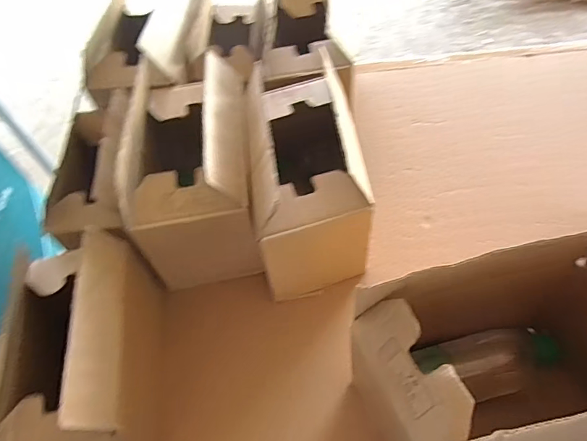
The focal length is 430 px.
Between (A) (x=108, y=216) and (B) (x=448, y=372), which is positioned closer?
(B) (x=448, y=372)

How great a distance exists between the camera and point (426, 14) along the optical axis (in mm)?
2115

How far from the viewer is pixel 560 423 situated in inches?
10.78

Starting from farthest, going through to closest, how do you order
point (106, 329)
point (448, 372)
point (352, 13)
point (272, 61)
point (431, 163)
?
point (352, 13)
point (431, 163)
point (272, 61)
point (106, 329)
point (448, 372)

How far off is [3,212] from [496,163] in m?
0.88

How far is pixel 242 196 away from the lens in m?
0.48

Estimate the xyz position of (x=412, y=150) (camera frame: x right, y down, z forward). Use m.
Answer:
(0.201, -0.118, 0.703)

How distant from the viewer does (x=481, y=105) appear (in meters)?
0.74

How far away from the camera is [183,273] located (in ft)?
2.00

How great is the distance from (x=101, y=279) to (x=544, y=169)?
2.015 ft

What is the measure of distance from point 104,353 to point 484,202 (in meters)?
0.53

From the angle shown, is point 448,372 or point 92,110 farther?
point 92,110

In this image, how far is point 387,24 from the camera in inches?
80.61

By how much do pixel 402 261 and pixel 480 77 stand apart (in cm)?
42.0

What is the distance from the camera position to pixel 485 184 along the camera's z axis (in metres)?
0.65

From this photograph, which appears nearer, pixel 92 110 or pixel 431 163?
pixel 92 110

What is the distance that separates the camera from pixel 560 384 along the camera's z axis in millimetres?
472

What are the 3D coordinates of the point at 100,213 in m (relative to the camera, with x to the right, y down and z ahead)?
(-0.209, -0.010, 0.485)

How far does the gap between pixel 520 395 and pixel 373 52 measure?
1759 mm

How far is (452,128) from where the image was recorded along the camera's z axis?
2.360 ft

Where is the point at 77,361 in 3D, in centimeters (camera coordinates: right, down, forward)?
(-18.0, 11.7, 38.2)

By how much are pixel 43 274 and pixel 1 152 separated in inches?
19.67

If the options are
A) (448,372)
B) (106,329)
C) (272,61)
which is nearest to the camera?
(448,372)
